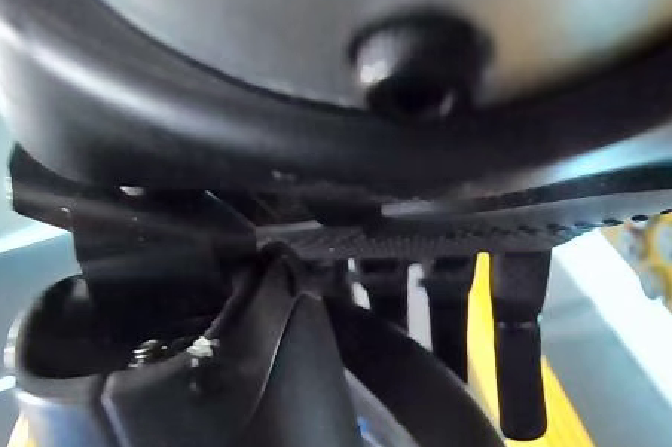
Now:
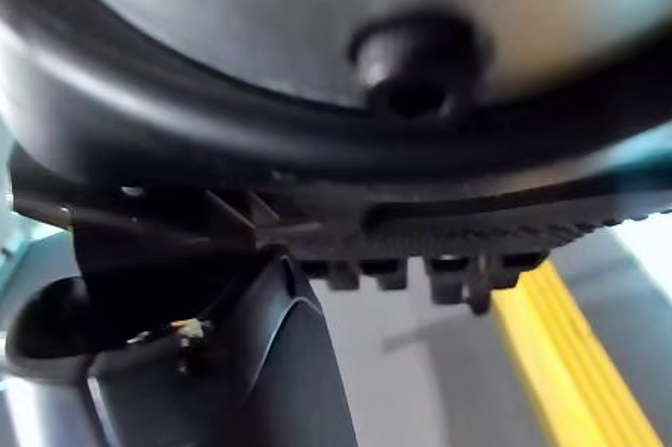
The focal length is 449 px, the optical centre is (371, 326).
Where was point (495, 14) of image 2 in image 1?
on the gripper
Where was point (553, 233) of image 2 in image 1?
on the gripper
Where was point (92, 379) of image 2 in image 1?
moved
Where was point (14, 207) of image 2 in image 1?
on the gripper
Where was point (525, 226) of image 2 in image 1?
on the gripper
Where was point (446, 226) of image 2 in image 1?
on the gripper
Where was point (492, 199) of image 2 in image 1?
on the gripper
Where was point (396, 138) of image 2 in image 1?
on the gripper
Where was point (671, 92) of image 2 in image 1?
on the gripper
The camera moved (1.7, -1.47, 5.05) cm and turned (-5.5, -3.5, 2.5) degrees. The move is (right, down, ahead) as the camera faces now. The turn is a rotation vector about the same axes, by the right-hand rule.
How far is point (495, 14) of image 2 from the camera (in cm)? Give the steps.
In image 1: it moves with the camera, so can't triangulate
Depth by eye ≈ 4.3 cm
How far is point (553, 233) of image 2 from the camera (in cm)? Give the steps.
In image 1: it moves with the camera, so can't triangulate
Depth by eye ≈ 7.5 cm
